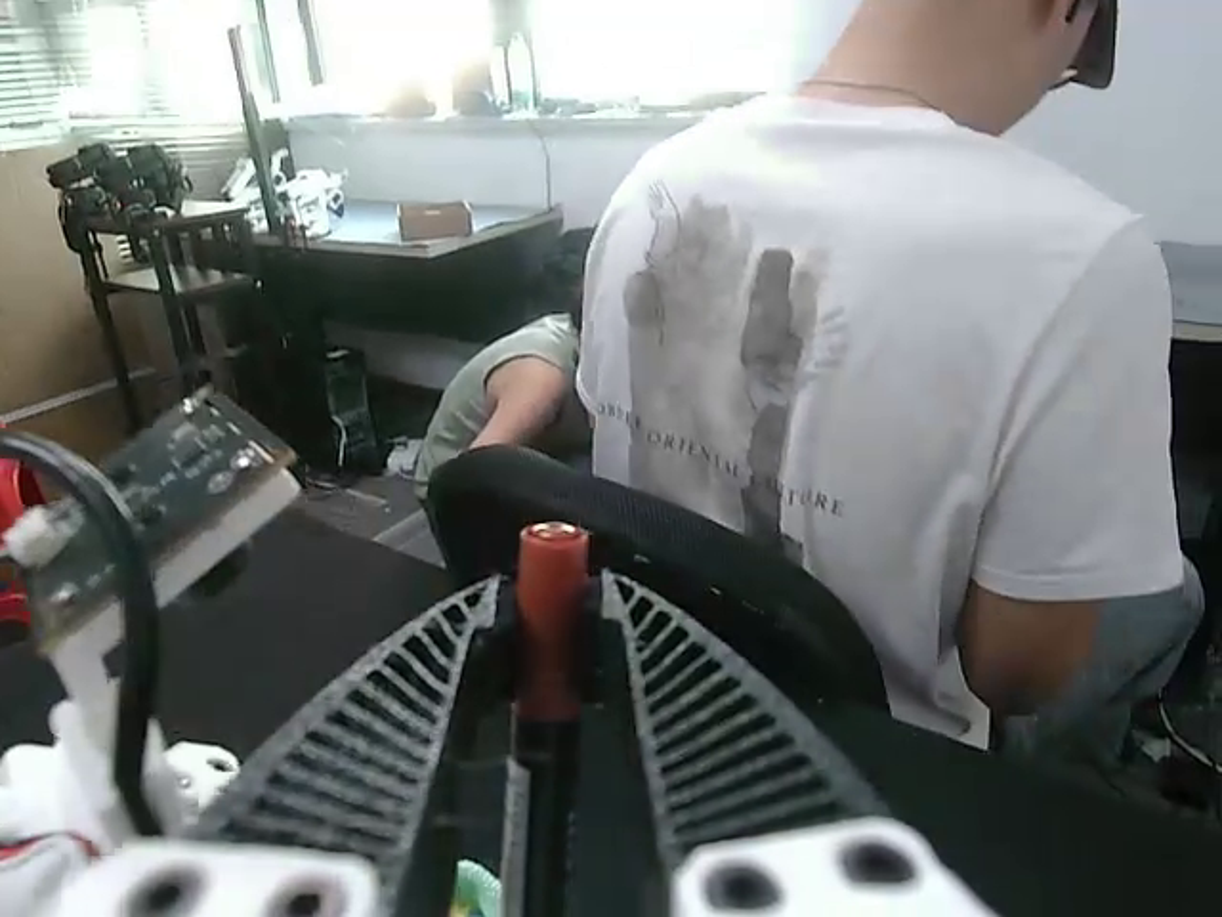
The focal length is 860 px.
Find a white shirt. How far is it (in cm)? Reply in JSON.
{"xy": [875, 339], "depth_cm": 49.4}
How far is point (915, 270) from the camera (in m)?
0.482
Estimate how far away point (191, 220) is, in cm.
245.7
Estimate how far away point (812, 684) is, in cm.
54.0
